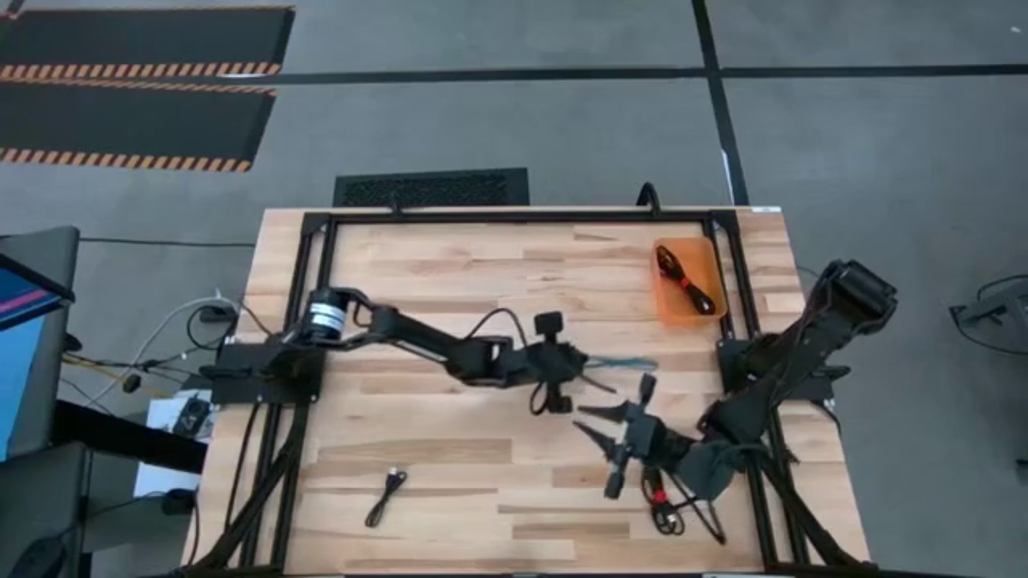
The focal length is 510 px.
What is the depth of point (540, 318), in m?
0.944
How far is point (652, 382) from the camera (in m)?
0.731
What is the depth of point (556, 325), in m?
0.922
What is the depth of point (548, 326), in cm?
92.7
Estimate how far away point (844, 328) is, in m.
0.635
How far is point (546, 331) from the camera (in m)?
0.931
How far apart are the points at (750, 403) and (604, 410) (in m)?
0.195
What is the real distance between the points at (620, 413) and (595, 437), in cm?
5.0
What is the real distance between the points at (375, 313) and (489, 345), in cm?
20.7
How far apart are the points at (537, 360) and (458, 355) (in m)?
0.124
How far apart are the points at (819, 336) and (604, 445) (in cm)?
31.3
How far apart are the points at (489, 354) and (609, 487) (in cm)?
28.1
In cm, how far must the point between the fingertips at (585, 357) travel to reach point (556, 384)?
9.3
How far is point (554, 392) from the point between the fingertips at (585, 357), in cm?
10.5
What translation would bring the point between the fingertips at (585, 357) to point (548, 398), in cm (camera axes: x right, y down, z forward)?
-7.6, 6.9, -5.9
